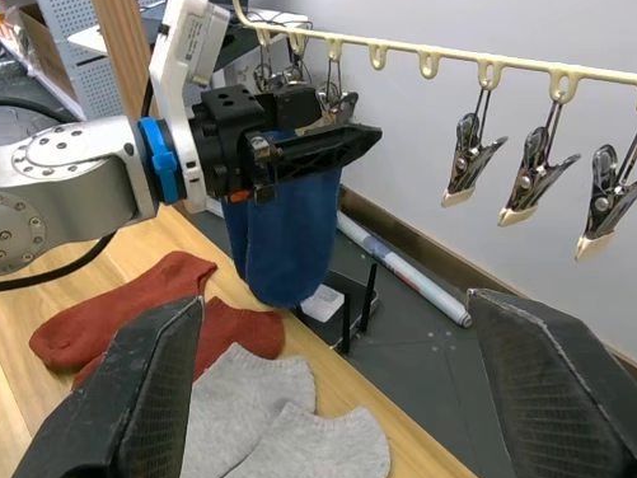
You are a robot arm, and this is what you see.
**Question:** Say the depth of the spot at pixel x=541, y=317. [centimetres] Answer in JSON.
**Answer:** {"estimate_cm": 8}

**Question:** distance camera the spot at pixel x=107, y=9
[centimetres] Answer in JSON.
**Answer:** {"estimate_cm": 56}

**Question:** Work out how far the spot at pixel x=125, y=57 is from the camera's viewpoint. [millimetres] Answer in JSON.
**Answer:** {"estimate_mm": 599}

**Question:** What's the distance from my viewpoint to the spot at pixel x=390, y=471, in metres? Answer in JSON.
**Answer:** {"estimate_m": 0.38}

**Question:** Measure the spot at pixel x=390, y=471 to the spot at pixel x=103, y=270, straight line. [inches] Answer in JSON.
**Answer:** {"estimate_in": 15}

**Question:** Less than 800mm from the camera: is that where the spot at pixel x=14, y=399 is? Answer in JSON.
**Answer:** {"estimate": true}

